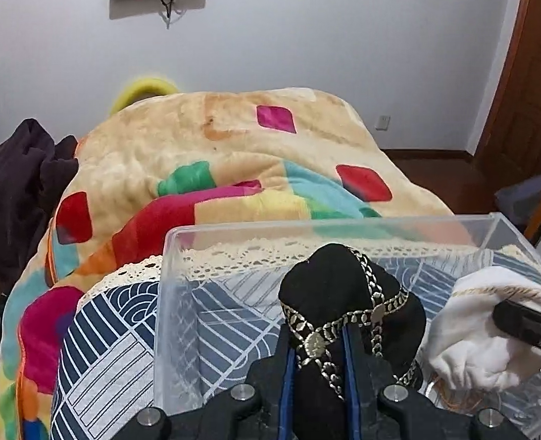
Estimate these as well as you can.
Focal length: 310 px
Locate a black cloth pouch and estimate the distance from the camera (mm). -> (348, 303), 113 millimetres
In this image, which is closer: the colourful patchwork blanket at (232, 156) or the spot at (468, 278)? -> spot at (468, 278)
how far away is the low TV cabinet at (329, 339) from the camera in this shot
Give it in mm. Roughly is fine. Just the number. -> Not in view
am i right that the spot at (299, 177) is further from camera than the spot at (480, 246) -> Yes
